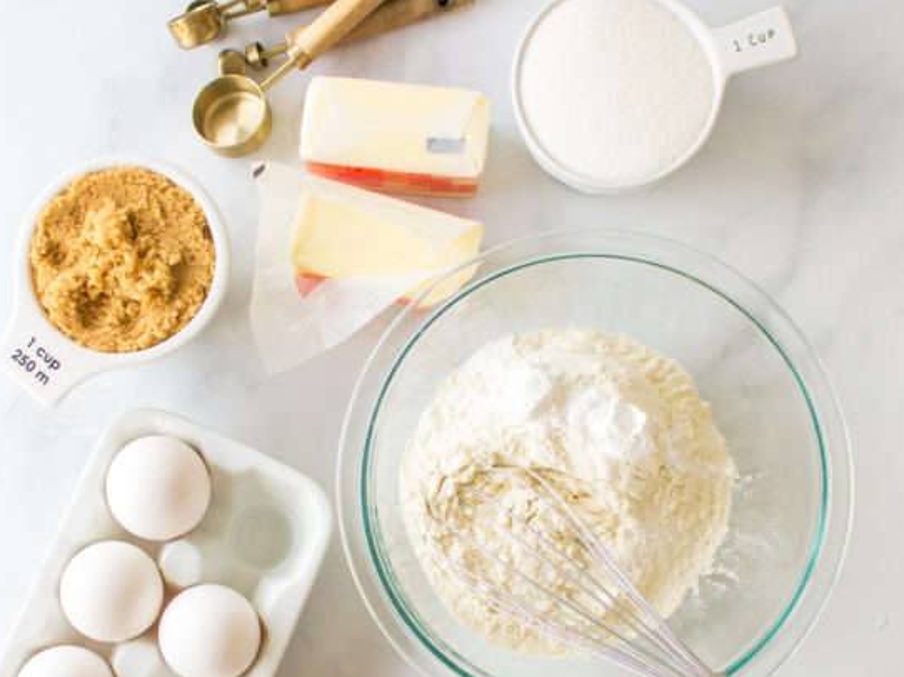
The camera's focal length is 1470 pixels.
What is the true 3D distance from the white measuring cup at pixel (719, 57) to the glass mixing bowl at pixel (744, 411) (cm)? Answer: 15.2 centimeters
Let me check the distance from the surface at (873, 297) to the surface at (297, 406). Use cm. Answer: 26.9 centimeters
How far from the surface at (217, 162) is the surface at (351, 109) (cm)? Answer: 7.2 centimeters
depth of the glass mixing bowl at pixel (744, 411)
Use cm. Answer: 63.6 centimeters
Find the distance between the white measuring cup at pixel (719, 57) and the camera. Use cm. Answer: 63.4 centimeters
